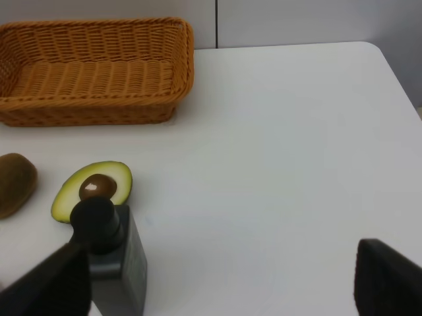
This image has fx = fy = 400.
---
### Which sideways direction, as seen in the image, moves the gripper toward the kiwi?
Left.

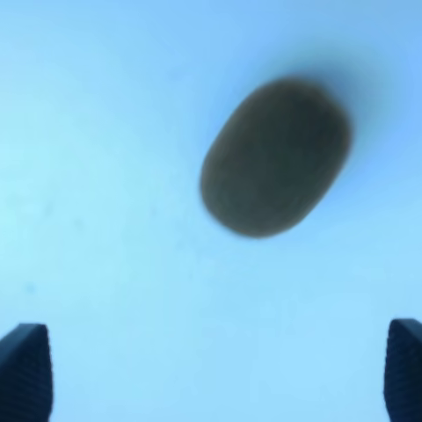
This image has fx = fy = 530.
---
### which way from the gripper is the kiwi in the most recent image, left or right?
Right.

